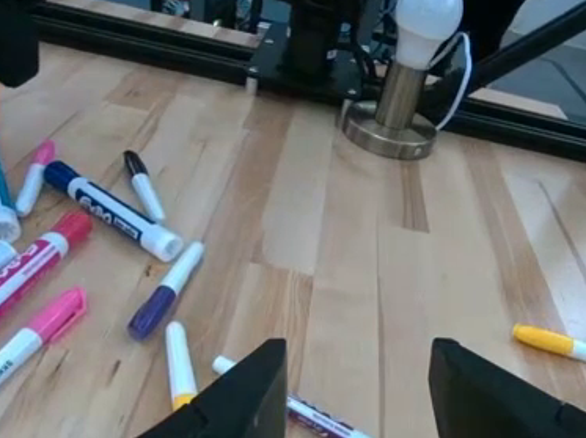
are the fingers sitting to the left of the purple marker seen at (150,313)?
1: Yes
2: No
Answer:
2: No
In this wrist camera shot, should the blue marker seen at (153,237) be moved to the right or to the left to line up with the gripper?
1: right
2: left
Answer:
1: right
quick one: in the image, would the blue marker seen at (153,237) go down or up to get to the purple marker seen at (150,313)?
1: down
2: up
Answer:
1: down
